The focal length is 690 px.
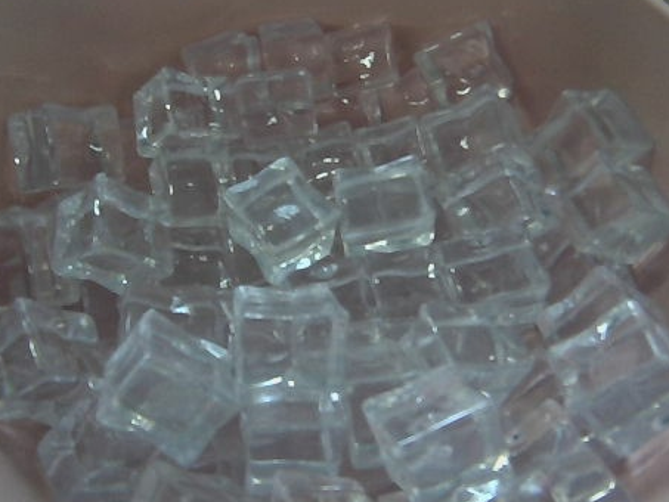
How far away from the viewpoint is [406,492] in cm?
16.8

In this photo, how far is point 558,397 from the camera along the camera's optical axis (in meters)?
0.191

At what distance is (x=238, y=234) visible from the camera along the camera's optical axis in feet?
0.706

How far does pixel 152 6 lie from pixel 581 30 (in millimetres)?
146

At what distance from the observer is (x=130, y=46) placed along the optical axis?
0.235 metres

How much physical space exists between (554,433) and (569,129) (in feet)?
0.334

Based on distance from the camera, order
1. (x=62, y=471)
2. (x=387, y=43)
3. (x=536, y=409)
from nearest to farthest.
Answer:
1. (x=62, y=471)
2. (x=536, y=409)
3. (x=387, y=43)

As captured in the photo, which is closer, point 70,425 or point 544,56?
point 70,425

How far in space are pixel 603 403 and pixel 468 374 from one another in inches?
1.33

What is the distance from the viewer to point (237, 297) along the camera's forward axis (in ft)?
0.652

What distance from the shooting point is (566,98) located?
23.4 cm

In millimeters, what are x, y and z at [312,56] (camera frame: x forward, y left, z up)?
(234, 8, 67)

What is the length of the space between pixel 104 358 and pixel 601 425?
0.132m

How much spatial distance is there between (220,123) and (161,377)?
3.56 inches

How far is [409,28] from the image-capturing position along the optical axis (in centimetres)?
24.7

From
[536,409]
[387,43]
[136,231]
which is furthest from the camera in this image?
[387,43]

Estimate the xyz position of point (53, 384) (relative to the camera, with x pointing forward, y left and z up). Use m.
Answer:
(0.174, 0.072, -0.034)

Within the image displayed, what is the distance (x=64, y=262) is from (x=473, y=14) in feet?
0.530

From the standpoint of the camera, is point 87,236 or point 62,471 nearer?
point 62,471

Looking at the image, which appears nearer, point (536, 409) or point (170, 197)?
point (536, 409)

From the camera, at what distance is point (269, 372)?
0.186 metres

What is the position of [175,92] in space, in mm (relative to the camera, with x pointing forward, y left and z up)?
(223, 53, 52)

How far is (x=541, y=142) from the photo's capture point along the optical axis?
0.235 meters
